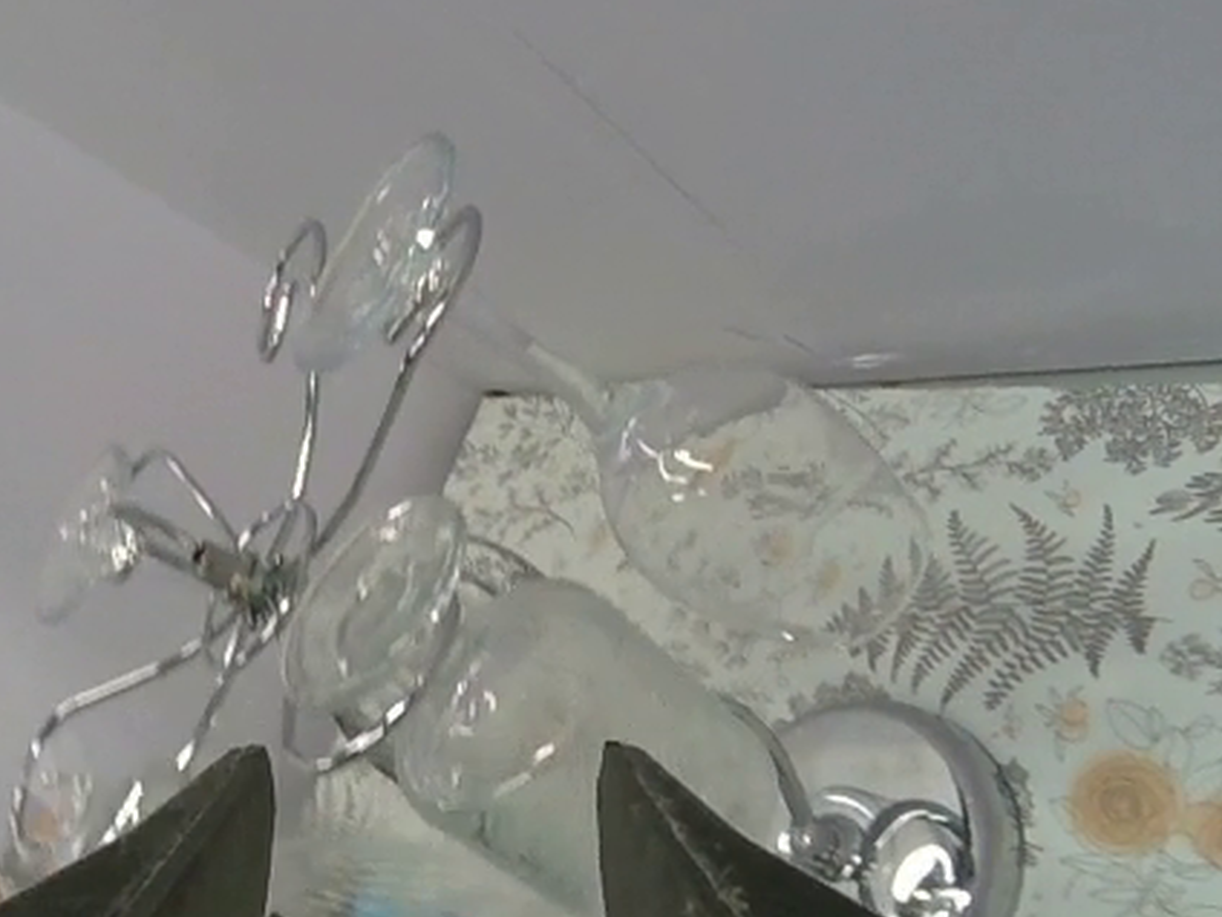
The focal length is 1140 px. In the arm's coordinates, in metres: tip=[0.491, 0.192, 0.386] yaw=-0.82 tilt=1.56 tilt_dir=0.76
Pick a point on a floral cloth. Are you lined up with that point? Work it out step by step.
Floral cloth: pixel (1139, 609)
Spot straight below the gripper: below the image
Gap right in the image ~ 0.017 m
Gap up in the image ~ 0.212 m
Image right, in the arm's axes = (cos(yaw), sin(yaw)) = (cos(-0.82), sin(-0.82)) = (0.682, -0.731)
Image up, in the arm's axes = (-sin(yaw), cos(yaw)) = (0.731, 0.682)
Move = gap right * image right + gap up * image up = 0.017 * (0.682, -0.731) + 0.212 * (0.731, 0.682) = (0.167, 0.132) m
Target = tip + move = (0.491, 0.192) + (0.167, 0.132) = (0.658, 0.324) m
Length of the move = sqrt(0.167**2 + 0.132**2) = 0.213 m
Lined up (within 0.02 m)? 0.213 >= 0.02, so no
